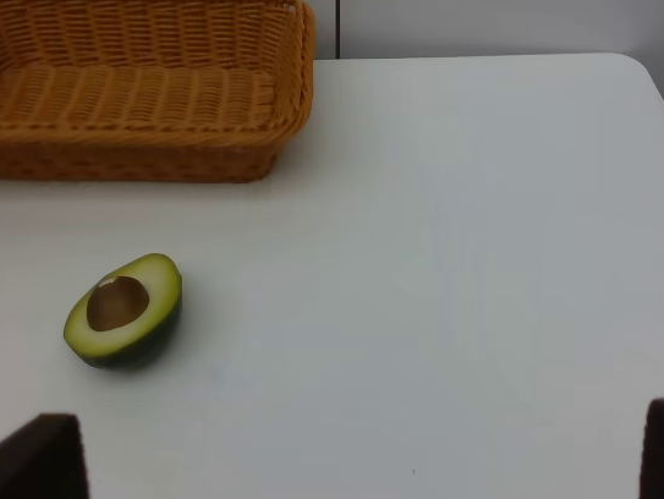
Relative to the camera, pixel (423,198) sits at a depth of 0.56m.
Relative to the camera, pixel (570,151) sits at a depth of 0.60m.
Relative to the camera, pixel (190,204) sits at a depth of 0.55m.
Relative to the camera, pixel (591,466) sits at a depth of 0.41m.
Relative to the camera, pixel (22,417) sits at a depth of 0.43m.
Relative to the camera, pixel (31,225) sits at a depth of 0.53m.
